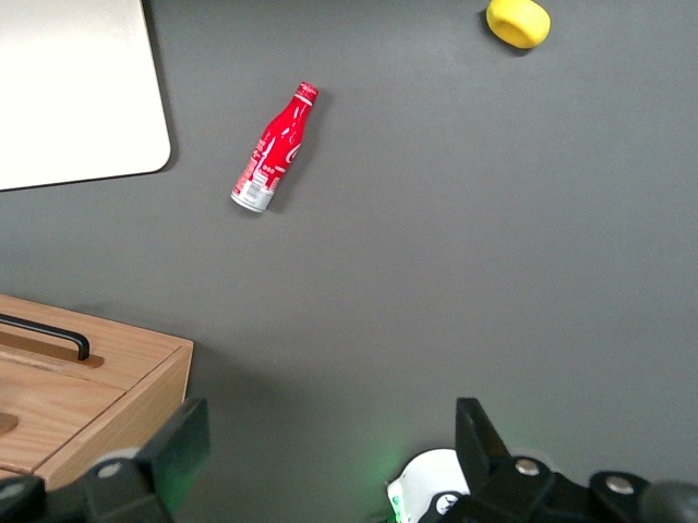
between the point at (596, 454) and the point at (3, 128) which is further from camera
the point at (596, 454)
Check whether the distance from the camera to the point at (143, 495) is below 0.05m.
no
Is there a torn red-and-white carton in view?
no
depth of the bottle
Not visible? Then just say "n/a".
0.567m
